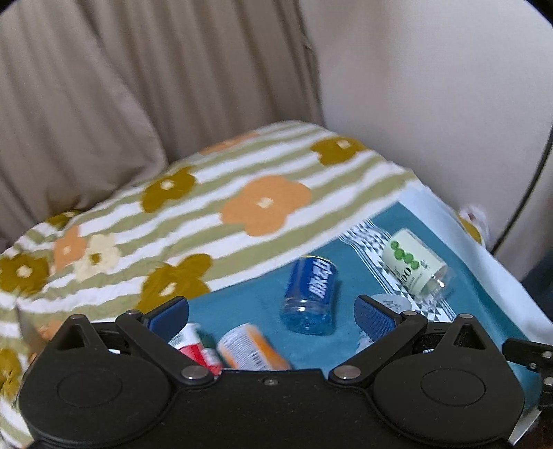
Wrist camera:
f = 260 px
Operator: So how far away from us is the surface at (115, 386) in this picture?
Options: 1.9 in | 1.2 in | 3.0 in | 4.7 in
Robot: 1.9 in
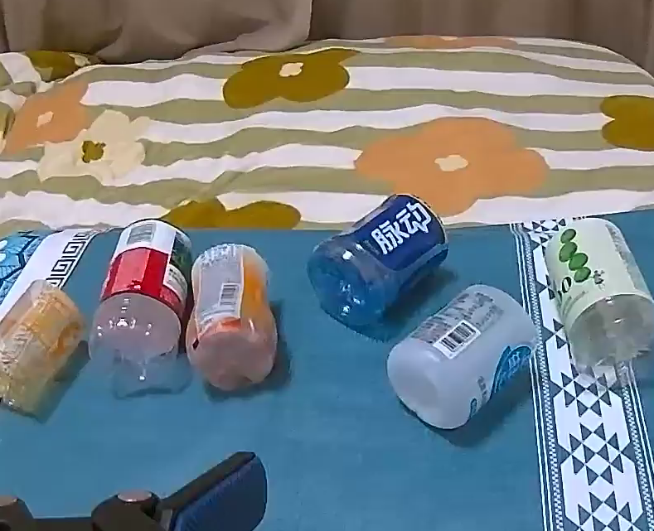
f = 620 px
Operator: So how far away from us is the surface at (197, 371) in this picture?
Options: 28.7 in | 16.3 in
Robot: 16.3 in
